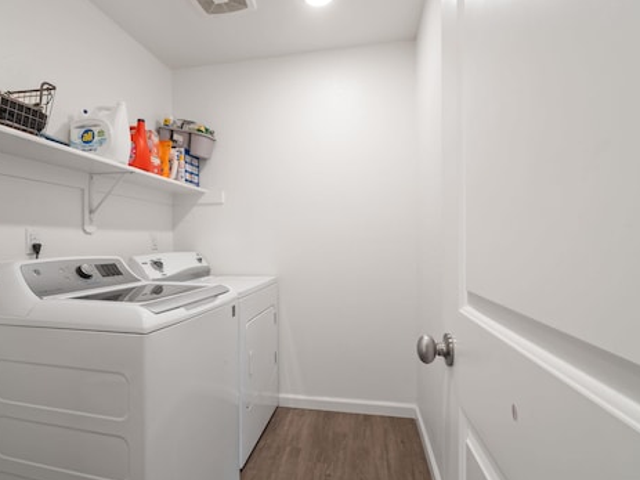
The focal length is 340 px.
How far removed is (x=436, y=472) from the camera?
184 cm

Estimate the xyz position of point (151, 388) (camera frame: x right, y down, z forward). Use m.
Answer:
(-0.54, 0.47, 1.05)

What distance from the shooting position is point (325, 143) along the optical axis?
2549mm

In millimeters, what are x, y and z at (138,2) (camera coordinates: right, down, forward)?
(-1080, -1411, 1851)

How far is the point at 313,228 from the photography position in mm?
2576

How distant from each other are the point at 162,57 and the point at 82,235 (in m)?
1.57

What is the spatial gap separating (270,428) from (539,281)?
231 cm

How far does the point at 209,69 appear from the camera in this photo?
2.62m

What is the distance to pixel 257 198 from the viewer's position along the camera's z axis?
2.62 m

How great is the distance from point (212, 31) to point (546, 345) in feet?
8.36

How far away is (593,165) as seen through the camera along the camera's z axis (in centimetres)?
35

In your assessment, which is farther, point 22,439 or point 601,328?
point 22,439

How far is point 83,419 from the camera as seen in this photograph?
42.4 inches

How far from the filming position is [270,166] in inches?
102

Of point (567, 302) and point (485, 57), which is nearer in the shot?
point (567, 302)

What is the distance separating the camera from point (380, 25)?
2.25 meters

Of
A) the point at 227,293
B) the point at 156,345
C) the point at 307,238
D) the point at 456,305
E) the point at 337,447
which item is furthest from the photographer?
the point at 307,238

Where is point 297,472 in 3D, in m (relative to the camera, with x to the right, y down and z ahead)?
(-0.14, 1.26, 1.89)

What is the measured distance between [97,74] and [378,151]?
6.18 ft

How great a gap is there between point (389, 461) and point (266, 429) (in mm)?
795

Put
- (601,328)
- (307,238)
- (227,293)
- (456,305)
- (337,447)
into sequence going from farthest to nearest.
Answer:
(307,238)
(337,447)
(227,293)
(456,305)
(601,328)

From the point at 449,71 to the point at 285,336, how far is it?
2214 mm
